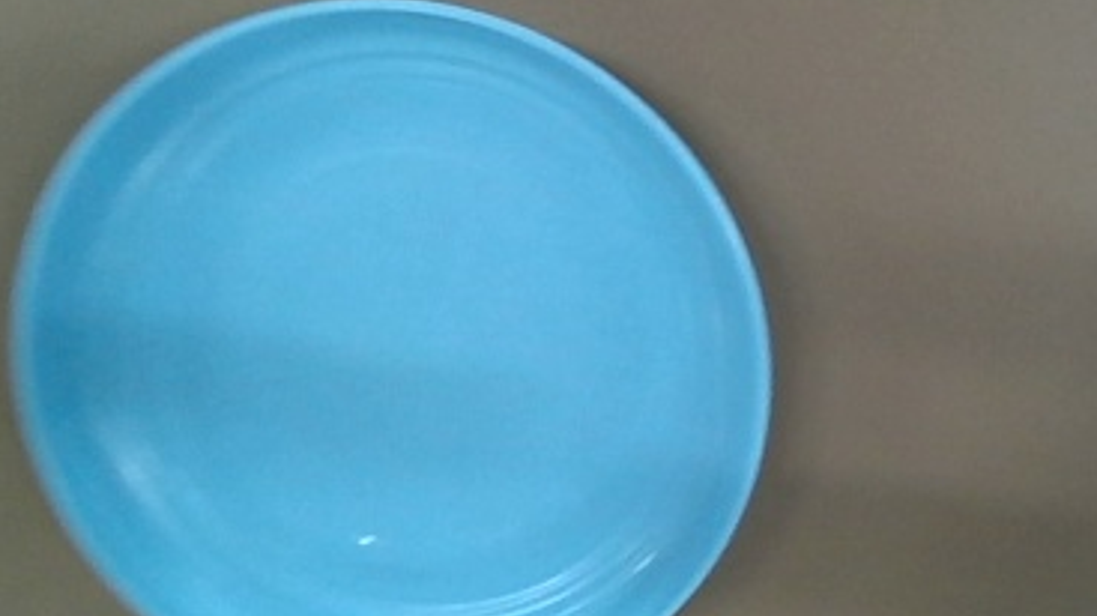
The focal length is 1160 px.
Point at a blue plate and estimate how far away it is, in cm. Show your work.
Pixel: (396, 336)
Opposite edges: (13, 358), (769, 358)
Size in the image = 769 - 13 = 756 px
True size ≈ 20.5 cm
Depth = focal length * true size / size in the image = 1160 * 20.5 / 756 = 31.5 cm
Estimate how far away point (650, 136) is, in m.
0.302
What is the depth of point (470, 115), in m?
0.309
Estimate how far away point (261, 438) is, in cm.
32.9
